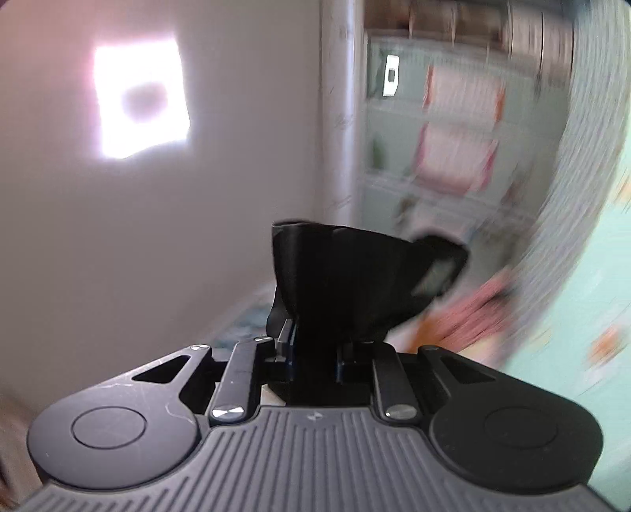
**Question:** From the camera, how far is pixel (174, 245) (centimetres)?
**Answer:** It's roughly 166.9 cm from the lens.

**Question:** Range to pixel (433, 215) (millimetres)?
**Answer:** Looks like 2506 mm.

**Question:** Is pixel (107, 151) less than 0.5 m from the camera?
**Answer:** nope

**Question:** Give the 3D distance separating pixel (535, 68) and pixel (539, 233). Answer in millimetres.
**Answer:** About 1337 mm.

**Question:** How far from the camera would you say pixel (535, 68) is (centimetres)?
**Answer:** That's 132.7 cm.

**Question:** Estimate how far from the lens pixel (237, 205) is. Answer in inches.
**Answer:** Approximately 81.6 in.

